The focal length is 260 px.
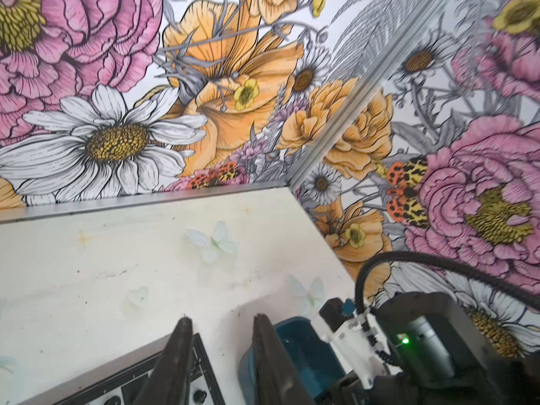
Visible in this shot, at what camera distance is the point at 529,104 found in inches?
21.19

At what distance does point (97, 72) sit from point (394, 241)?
2.383 feet

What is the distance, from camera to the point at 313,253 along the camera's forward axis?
2.322ft

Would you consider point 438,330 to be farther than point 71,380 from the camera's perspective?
No

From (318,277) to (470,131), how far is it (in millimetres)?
424

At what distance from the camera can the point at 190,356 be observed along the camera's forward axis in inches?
2.77

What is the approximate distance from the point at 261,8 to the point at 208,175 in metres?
0.358

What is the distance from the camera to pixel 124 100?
360 mm

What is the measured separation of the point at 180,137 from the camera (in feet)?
1.583

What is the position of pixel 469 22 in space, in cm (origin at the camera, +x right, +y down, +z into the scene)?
(38.6, -33.5, 56.8)

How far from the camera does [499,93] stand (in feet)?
1.835

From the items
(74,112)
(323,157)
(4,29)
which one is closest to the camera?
(4,29)

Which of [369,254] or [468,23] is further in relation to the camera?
[369,254]

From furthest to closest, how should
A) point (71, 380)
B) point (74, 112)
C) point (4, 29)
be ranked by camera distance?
point (74, 112), point (71, 380), point (4, 29)

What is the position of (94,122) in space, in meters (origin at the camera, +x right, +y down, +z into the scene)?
(-0.275, -0.117, 0.357)

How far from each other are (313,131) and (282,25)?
35.1cm

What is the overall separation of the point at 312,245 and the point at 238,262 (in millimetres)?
245

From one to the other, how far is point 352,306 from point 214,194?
40.6cm

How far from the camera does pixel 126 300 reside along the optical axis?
0.391 metres

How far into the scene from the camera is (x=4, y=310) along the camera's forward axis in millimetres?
298

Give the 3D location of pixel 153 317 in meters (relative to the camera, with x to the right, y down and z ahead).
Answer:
(-0.190, 0.174, 0.401)

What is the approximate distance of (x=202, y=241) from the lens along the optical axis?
21.26 inches

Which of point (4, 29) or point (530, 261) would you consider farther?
point (530, 261)
